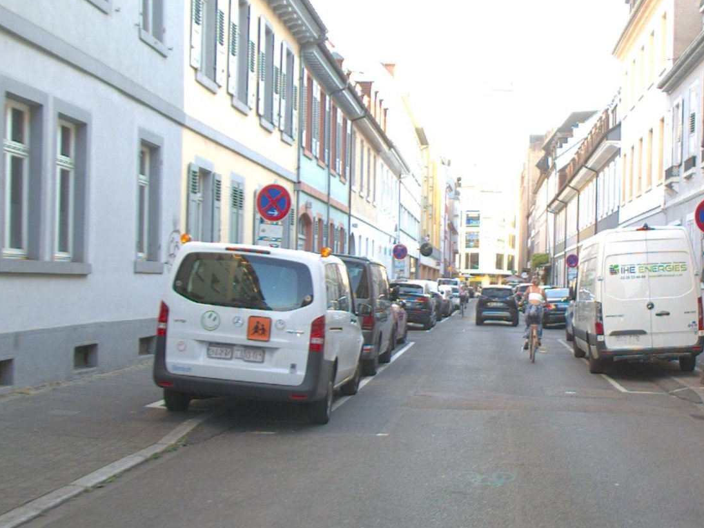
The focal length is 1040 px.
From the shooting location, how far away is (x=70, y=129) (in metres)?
14.5

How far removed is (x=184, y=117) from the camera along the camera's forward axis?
1907cm

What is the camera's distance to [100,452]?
9833 mm

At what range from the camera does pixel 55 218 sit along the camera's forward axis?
1356 cm

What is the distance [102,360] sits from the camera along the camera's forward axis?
1519 centimetres

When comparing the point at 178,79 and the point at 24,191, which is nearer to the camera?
the point at 24,191

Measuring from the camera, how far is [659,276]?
59.1 ft

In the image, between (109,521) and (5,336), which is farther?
(5,336)

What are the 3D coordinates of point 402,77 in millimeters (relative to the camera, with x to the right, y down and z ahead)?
(3350, -11692, 68534)

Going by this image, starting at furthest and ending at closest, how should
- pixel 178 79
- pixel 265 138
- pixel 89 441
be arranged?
pixel 265 138, pixel 178 79, pixel 89 441

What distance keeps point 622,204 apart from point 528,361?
2576 centimetres

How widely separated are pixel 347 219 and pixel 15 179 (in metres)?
28.1

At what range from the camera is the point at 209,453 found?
10.0 m

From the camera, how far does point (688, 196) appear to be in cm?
3056

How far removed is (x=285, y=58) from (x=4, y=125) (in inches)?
634

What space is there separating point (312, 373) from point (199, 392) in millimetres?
1201

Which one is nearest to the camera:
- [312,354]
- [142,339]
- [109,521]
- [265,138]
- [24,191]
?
[109,521]

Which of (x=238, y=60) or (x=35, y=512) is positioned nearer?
(x=35, y=512)

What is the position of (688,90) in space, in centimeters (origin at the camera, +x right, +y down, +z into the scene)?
(1033, -508, 3124)

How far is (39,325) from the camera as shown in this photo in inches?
517

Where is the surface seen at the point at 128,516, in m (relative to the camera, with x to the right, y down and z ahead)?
(-1.52, 1.65, 7.28)

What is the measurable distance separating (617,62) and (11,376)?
40053mm

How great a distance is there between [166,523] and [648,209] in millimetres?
33982
